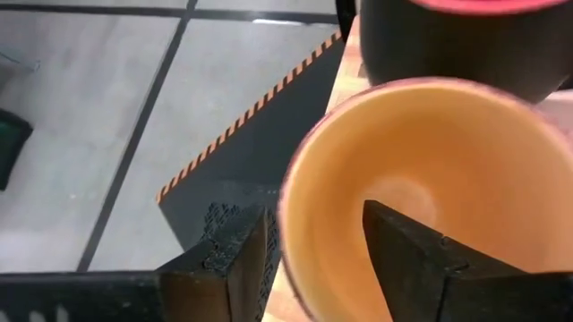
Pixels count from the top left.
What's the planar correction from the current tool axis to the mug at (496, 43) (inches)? right by 2.8 in, up by 2.4 in
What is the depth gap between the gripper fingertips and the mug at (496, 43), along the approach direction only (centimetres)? 2.6 cm
